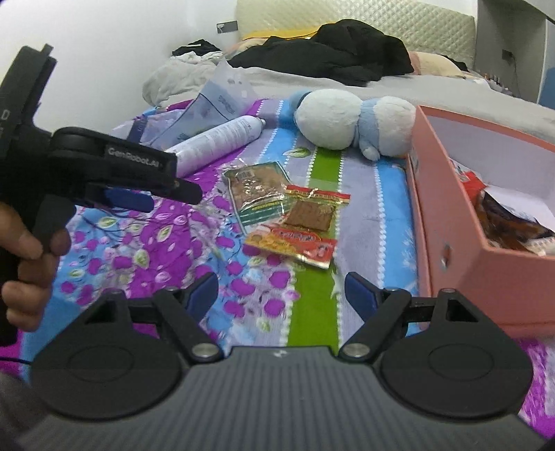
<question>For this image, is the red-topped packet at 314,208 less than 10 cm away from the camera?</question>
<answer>No.</answer>
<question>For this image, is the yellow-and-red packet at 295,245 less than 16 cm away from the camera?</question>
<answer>No.</answer>
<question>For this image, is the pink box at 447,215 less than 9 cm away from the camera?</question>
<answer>No.</answer>
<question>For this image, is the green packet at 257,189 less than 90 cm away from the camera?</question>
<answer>Yes.</answer>
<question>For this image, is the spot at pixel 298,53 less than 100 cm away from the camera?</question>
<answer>Yes.</answer>
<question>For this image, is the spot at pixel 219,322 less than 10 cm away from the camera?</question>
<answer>No.</answer>
